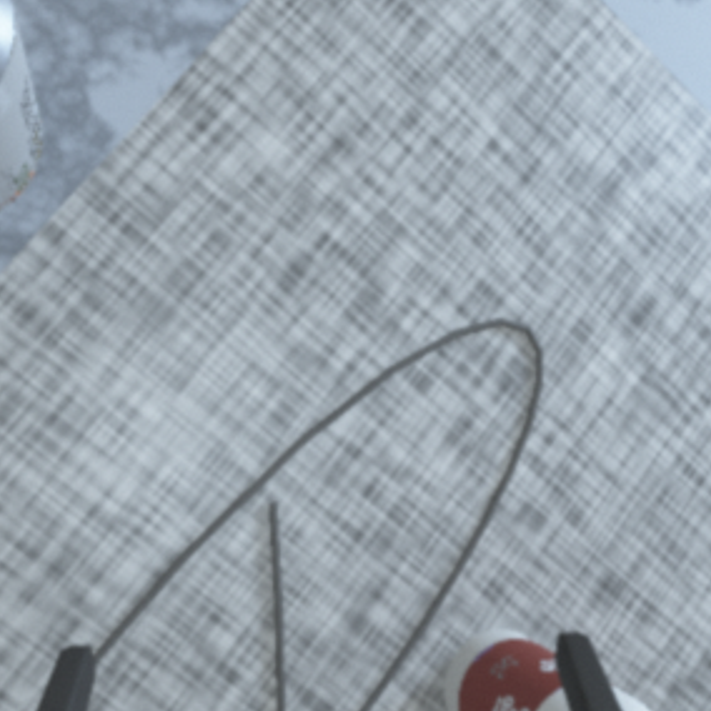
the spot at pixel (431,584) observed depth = 36.8 cm.
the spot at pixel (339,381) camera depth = 36.1 cm.
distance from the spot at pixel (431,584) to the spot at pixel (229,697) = 9.9 cm.
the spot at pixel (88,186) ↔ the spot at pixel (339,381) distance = 13.0 cm.
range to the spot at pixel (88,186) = 33.5 cm.
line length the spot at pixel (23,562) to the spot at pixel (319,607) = 12.1 cm.
